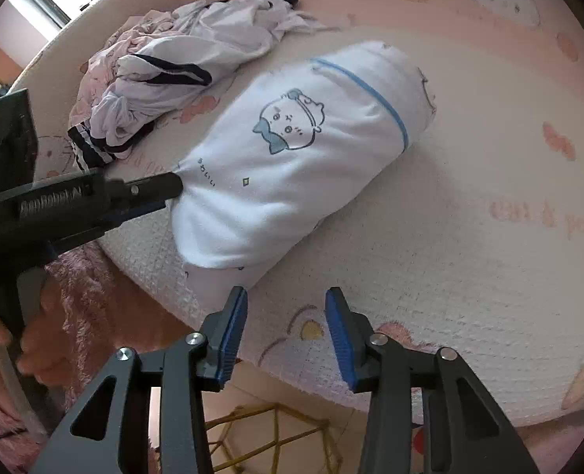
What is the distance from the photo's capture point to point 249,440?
0.56 metres

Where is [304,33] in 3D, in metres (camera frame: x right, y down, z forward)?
(0.018, -0.264, 0.232)

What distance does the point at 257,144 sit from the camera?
0.370 ft

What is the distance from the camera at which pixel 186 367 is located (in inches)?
2.44

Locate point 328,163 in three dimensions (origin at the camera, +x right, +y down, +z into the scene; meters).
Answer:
(0.016, -0.033, 0.104)

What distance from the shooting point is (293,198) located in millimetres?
109

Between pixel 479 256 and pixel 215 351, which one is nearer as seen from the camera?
pixel 215 351

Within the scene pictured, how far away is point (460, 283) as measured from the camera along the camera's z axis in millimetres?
108

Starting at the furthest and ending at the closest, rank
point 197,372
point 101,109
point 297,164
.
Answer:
point 101,109
point 297,164
point 197,372

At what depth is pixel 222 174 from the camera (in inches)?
4.85

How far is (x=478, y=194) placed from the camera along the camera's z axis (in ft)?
0.39

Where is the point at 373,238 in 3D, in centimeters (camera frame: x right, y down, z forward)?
(4.6, 0.1, 13.1)

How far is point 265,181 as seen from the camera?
0.364 feet

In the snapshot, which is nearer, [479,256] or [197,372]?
[197,372]

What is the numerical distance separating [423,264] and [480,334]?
55 mm

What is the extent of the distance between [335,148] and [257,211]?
0.152ft

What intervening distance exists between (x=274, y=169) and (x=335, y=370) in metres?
0.11

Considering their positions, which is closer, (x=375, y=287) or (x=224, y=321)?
(x=224, y=321)

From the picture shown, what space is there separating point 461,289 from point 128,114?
332mm

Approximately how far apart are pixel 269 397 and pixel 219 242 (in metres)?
0.70

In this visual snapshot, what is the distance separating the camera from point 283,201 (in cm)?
10.9

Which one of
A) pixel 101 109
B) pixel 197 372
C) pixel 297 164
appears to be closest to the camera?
pixel 197 372

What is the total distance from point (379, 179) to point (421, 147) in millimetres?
42
